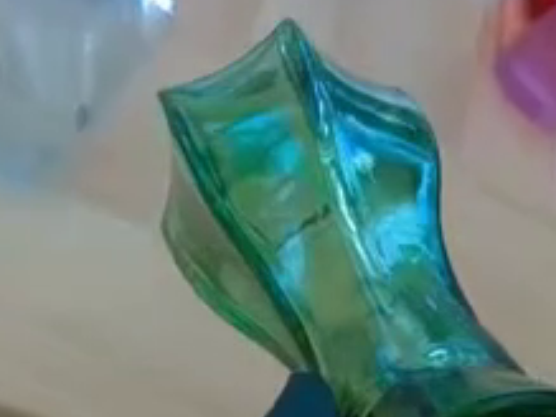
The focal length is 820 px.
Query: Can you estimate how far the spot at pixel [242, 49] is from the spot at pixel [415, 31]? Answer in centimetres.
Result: Around 12.3 cm
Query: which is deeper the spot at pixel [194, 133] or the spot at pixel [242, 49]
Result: The spot at pixel [242, 49]
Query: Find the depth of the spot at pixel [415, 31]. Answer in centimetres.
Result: Around 51.5 cm
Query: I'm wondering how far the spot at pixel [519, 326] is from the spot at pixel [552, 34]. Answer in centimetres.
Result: Around 19.4 cm
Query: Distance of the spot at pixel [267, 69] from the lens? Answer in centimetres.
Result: Around 13.8 cm
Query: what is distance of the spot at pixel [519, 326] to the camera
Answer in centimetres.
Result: Around 40.6 cm
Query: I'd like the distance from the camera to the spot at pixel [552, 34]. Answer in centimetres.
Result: Around 50.1 cm
